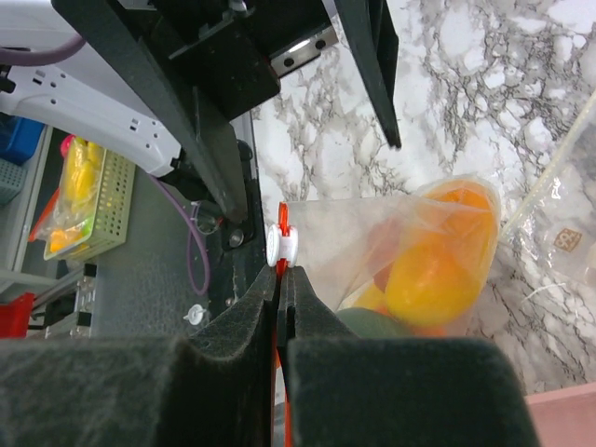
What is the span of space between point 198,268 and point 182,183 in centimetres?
16.5

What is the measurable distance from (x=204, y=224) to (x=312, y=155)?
0.774 ft

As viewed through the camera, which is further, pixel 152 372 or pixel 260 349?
pixel 260 349

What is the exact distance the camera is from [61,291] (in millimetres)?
900

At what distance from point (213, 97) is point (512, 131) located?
33.1cm

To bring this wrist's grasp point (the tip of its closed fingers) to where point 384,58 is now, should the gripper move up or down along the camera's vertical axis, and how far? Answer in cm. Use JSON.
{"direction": "up", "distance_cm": 10.0}

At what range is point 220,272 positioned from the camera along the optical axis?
59.0cm

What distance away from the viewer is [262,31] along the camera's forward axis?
0.638 ft

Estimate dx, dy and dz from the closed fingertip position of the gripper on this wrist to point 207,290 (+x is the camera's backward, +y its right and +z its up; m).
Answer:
(-0.444, -0.143, -0.087)

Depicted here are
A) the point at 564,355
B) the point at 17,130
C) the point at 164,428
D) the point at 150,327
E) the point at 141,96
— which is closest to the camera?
the point at 164,428

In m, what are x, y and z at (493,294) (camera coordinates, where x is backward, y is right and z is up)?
(-0.351, 0.186, -0.067)

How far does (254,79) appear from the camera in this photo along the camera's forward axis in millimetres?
204

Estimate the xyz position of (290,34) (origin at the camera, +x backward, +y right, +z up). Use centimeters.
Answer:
(-20.1, -0.5, 10.5)

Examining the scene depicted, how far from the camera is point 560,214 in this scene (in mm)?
338

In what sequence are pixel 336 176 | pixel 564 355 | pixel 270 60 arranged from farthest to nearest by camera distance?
pixel 336 176, pixel 564 355, pixel 270 60

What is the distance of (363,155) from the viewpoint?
1.625 ft

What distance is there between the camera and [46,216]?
846mm

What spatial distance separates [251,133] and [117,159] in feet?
1.261

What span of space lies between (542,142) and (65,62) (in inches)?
20.22

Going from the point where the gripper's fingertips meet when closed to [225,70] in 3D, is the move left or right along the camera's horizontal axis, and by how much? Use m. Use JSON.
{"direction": "left", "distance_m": 0.033}

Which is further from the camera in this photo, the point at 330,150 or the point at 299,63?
the point at 330,150

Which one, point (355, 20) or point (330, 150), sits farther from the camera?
point (330, 150)

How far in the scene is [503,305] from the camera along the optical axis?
1.125ft

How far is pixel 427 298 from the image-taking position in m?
0.249

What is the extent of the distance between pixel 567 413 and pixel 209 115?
349 millimetres

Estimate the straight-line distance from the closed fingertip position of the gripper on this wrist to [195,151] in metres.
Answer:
0.069

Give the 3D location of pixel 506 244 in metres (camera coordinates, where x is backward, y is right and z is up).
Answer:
(-0.358, 0.203, -0.019)
